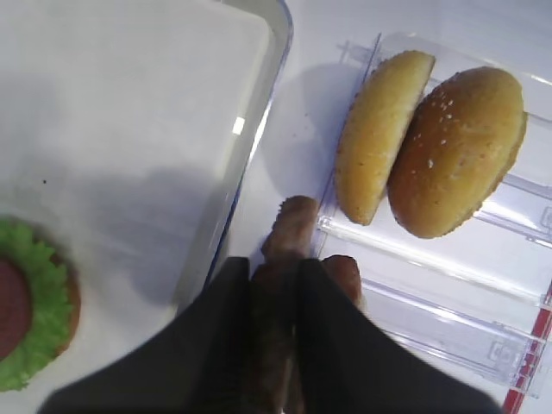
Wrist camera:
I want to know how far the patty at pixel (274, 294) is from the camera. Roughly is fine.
About 11 cm.
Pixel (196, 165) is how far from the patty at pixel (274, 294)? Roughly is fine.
About 19 cm apart.
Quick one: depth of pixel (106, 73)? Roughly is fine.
Depth: 28 cm.
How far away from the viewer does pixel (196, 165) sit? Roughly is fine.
About 28 cm from the camera.
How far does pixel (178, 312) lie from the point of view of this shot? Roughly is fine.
Roughly 29 cm.
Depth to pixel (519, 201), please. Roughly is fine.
28 cm from the camera.
